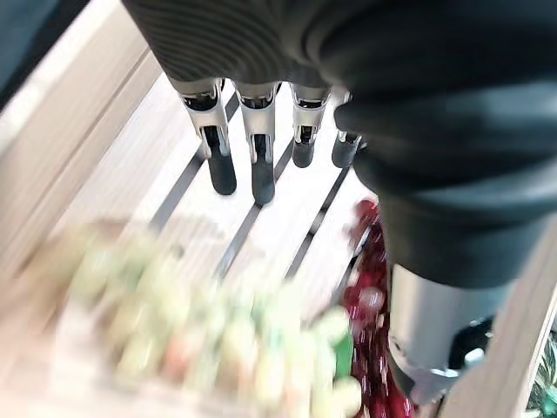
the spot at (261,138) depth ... 0.14 metres.
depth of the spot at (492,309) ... 0.06 metres.
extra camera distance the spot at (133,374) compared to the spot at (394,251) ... 0.11 metres.
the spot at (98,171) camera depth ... 0.20 metres.
